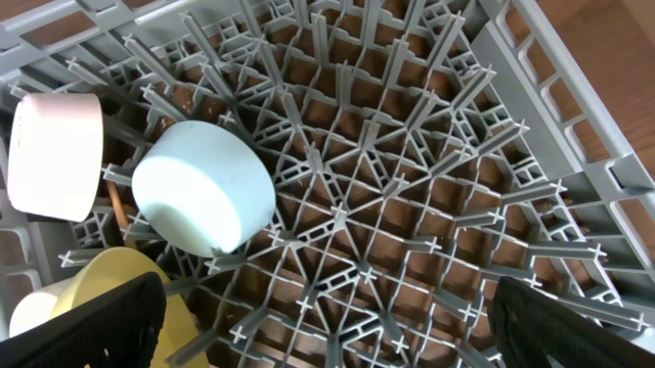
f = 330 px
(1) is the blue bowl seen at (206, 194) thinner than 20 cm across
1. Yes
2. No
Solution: 1
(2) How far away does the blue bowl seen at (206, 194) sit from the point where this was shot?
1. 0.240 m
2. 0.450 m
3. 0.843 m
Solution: 1
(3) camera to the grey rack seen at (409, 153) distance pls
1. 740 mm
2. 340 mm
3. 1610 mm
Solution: 2
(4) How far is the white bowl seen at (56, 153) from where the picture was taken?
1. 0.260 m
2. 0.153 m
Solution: 1
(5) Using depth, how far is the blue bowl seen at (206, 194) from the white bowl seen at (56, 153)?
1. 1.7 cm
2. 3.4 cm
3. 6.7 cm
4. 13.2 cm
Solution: 4
